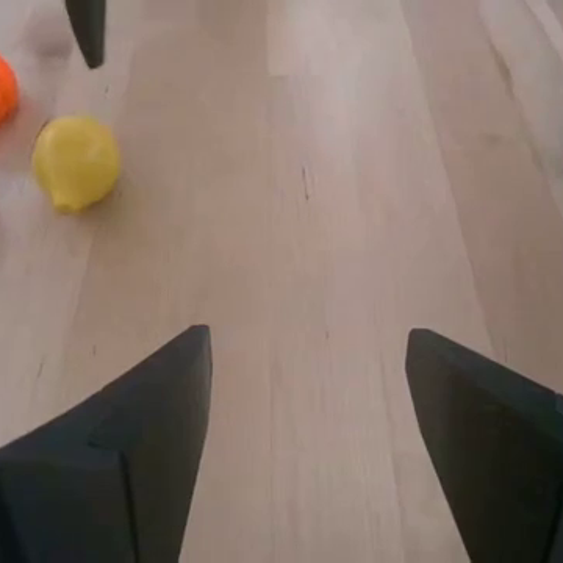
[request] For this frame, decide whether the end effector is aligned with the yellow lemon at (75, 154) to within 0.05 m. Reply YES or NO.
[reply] NO.
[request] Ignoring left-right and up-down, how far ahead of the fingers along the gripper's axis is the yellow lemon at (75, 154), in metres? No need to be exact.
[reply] 0.16
